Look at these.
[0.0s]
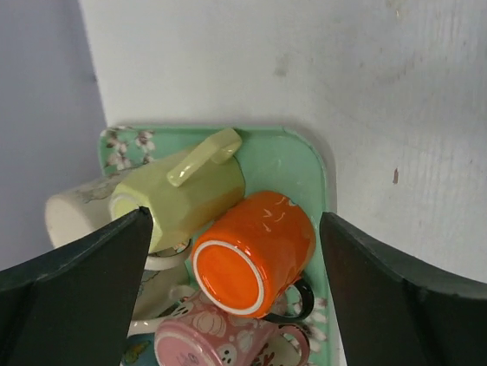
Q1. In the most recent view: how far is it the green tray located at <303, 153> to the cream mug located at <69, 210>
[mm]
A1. About 233 mm

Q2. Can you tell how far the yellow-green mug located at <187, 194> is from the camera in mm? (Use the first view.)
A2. About 286 mm

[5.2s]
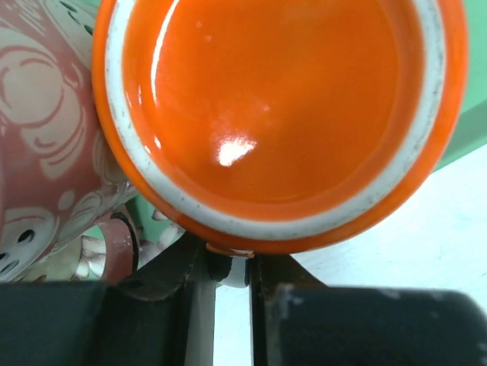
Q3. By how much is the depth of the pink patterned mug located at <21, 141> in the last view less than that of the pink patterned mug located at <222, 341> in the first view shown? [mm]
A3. 230 mm

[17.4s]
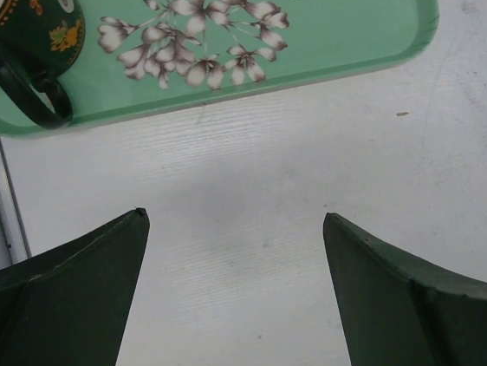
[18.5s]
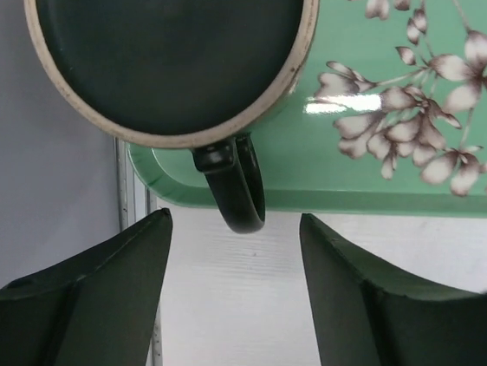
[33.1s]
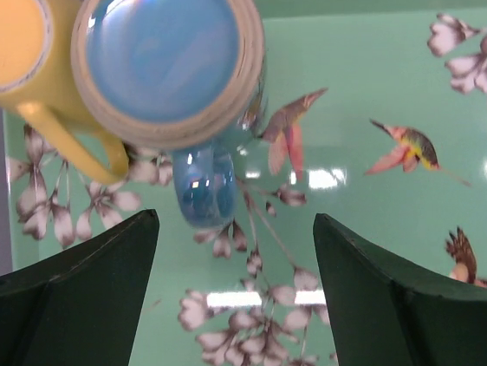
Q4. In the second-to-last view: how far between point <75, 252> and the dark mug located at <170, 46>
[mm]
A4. About 169 mm

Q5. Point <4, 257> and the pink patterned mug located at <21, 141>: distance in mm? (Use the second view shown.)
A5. About 22 mm

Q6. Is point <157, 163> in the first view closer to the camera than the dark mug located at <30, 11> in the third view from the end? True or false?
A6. False

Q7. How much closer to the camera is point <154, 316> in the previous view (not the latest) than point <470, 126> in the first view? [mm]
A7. 101 mm

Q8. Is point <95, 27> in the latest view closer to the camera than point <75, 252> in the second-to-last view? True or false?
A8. True

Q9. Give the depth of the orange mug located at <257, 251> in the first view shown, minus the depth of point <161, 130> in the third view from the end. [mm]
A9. -67 mm

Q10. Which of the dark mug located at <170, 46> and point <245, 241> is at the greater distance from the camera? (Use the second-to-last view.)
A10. Point <245, 241>

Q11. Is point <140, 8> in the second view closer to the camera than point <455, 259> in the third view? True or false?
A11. True

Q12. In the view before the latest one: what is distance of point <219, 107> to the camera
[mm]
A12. About 119 mm

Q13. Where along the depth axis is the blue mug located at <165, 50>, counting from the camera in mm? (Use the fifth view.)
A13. About 139 mm

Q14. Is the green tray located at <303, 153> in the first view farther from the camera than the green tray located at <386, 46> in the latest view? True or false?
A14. True

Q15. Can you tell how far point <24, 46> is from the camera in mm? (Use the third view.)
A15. About 243 mm

